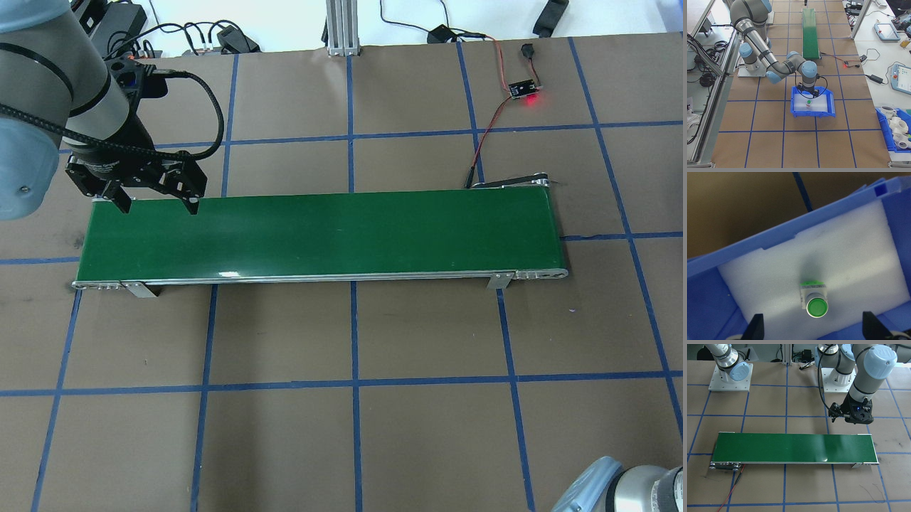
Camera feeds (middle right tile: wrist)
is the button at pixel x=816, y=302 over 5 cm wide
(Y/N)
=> N.
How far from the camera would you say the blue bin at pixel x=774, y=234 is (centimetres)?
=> Roughly 15.2 cm.
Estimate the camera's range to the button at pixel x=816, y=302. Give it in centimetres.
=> Estimated at 24.2 cm.
